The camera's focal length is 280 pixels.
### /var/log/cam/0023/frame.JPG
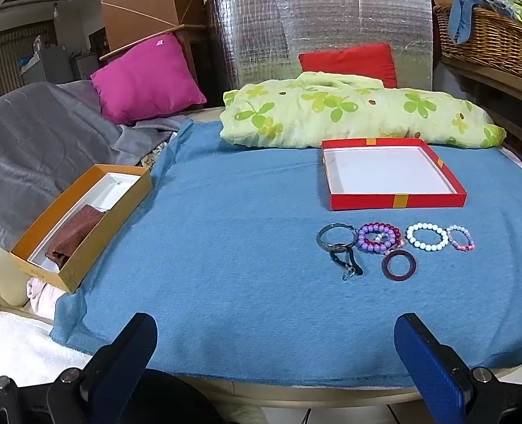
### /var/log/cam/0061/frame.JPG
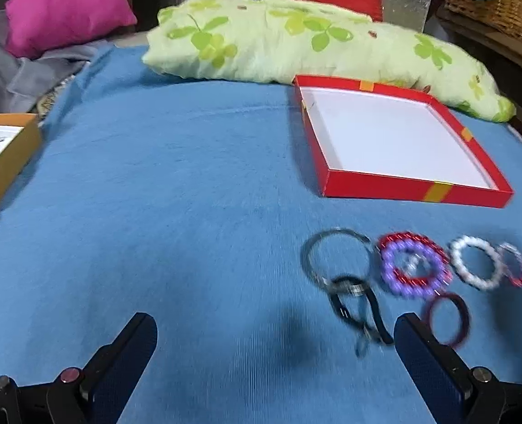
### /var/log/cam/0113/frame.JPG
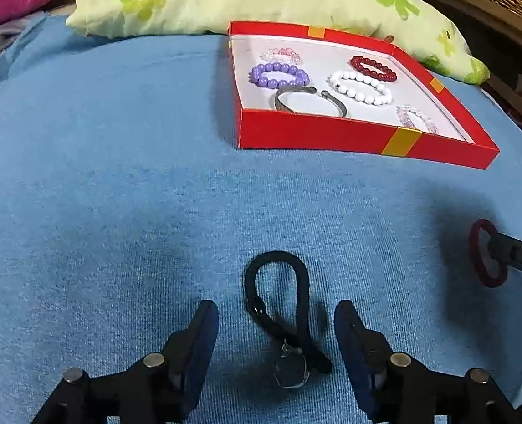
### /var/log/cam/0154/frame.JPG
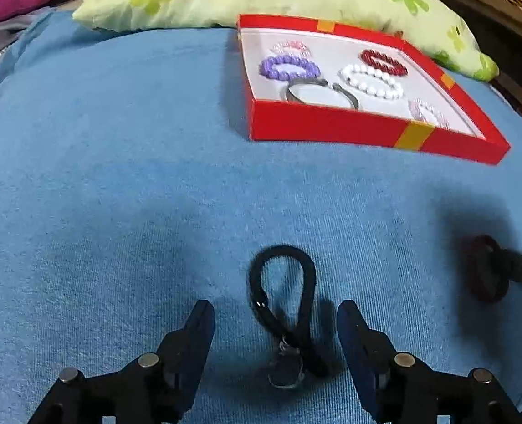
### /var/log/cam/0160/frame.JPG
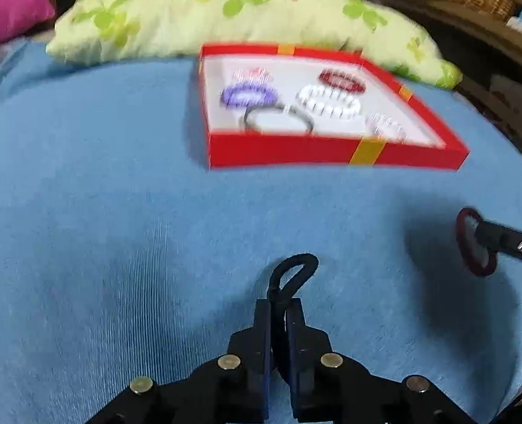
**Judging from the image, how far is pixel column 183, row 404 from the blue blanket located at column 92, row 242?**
132 millimeters.

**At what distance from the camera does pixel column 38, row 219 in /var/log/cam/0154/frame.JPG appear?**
140 millimeters.

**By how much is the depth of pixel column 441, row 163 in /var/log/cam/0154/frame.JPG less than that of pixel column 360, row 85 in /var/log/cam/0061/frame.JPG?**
227 millimeters.

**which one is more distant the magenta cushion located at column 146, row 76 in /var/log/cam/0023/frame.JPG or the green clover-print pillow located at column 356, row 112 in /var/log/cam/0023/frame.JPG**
The magenta cushion.

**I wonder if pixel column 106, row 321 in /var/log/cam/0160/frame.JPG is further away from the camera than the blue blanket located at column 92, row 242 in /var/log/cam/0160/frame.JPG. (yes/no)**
No.

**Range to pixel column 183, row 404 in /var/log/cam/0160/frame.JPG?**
56 millimeters.

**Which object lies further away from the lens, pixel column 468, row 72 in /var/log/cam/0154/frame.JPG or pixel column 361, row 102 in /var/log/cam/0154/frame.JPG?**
Pixel column 468, row 72 in /var/log/cam/0154/frame.JPG.

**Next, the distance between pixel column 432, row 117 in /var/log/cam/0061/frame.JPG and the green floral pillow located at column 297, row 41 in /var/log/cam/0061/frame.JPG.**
270 millimeters.

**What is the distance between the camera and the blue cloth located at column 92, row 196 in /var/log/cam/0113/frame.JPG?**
158 millimeters.

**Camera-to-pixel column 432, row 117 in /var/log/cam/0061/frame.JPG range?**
409 millimeters.

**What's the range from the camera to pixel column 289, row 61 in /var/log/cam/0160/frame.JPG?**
381 millimeters.

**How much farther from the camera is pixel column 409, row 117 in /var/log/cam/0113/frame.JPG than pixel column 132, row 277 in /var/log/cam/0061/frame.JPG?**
44 millimeters.

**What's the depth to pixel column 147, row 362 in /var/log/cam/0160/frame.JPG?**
114 millimeters.

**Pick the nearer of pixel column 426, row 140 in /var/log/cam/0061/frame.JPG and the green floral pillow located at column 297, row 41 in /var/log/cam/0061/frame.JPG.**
Pixel column 426, row 140 in /var/log/cam/0061/frame.JPG.

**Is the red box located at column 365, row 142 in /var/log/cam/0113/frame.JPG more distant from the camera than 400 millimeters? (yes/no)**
No.

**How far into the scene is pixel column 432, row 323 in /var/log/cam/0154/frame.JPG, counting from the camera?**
123 millimeters.

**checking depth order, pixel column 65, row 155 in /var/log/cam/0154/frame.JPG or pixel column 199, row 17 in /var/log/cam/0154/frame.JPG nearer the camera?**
Pixel column 65, row 155 in /var/log/cam/0154/frame.JPG.

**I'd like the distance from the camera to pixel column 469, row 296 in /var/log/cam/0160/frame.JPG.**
152 millimeters.

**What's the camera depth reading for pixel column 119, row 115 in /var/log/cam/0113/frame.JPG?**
214 millimeters.

